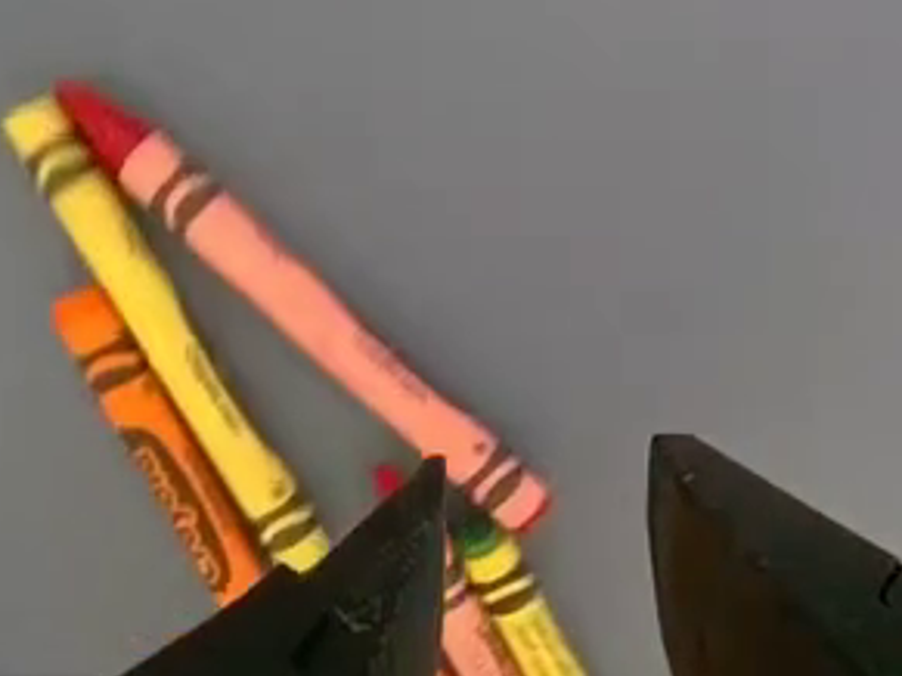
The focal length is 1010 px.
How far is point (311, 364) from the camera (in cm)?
14.6
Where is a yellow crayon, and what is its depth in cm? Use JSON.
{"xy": [94, 218], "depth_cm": 13.0}
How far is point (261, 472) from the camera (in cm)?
13.9
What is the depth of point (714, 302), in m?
0.150
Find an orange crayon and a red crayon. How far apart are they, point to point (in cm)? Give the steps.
Orange crayon: at (134, 404), depth ≈ 13.6 cm
Red crayon: at (178, 190), depth ≈ 13.2 cm
Offset in the image plane ≈ 2.9 cm
Depth offset = 13.6 - 13.2 = 0.4 cm
Straight-line distance = √(offset in the image plane² + depth offset²) = √(2.9² + 0.4²) = 2.9 cm
